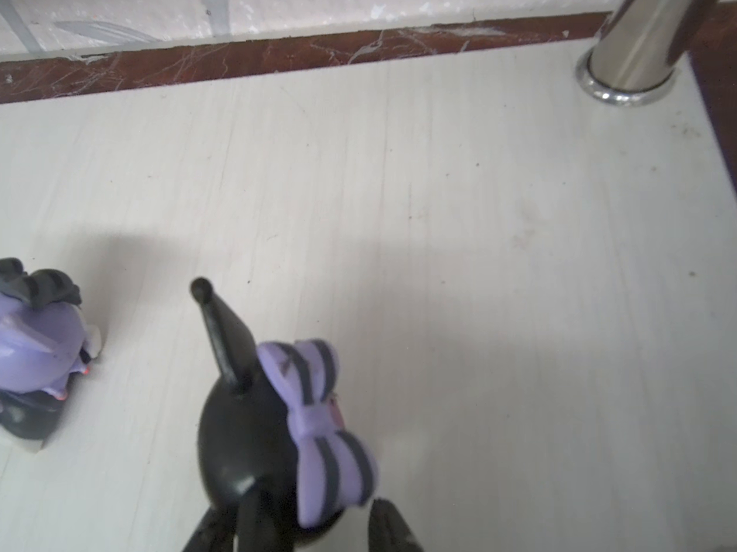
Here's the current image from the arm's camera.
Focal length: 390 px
Q1. How much distance separates the camera from the point at (x=299, y=280)?
A1. The camera is 14.0 centimeters from the point at (x=299, y=280).

Q2. How much distance separates the camera from the bottom shelf at (x=478, y=242)?
A2. The camera is 14.3 centimeters from the bottom shelf at (x=478, y=242).

Q3. How much distance separates the camera from the point at (x=230, y=124)?
A3. The camera is 17.3 centimeters from the point at (x=230, y=124).

